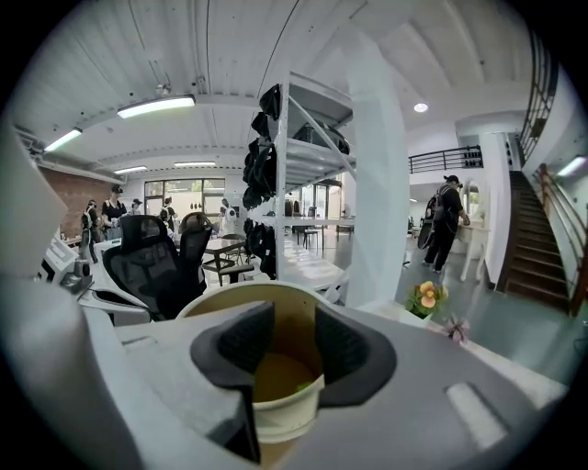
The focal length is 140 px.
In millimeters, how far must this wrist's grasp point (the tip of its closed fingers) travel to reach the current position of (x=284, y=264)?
563

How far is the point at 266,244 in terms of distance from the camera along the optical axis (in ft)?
2.19

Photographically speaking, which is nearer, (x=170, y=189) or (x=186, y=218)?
(x=186, y=218)

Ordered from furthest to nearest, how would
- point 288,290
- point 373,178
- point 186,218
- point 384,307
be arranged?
point 186,218 > point 373,178 > point 384,307 > point 288,290

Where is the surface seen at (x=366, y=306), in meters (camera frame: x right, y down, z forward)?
(0.233, 0.238, 0.403)

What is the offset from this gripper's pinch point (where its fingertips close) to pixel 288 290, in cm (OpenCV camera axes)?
(-0.6, 3.4, 10.0)

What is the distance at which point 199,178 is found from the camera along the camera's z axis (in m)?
3.77

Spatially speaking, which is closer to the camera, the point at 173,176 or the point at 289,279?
the point at 289,279

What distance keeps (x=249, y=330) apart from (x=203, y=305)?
0.12 meters

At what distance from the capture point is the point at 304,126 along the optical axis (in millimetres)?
738

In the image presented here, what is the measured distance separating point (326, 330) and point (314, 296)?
0.323ft

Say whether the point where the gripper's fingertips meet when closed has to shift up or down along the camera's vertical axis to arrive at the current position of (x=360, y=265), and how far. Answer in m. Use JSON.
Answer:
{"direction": "down", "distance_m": 0.124}

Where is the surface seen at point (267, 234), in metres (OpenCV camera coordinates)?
(-0.142, -0.002, 0.686)

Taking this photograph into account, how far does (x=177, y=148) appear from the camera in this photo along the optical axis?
249.0cm

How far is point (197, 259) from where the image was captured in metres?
0.96

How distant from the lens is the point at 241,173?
427.2cm

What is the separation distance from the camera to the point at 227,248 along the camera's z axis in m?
1.65

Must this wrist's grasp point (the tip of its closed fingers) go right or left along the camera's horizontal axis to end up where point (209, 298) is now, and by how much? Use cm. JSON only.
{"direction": "left", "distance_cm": 10.9}

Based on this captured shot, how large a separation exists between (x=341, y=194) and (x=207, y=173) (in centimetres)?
518.0

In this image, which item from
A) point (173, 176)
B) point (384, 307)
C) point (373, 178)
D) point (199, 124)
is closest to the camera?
point (384, 307)

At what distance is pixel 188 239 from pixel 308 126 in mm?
1119

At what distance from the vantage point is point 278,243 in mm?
640

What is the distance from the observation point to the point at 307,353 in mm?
194

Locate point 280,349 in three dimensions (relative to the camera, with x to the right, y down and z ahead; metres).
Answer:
(-0.028, 0.208, 0.209)

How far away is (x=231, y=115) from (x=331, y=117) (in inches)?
82.02

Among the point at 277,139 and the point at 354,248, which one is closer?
the point at 277,139

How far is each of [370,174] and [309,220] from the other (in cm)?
40.8
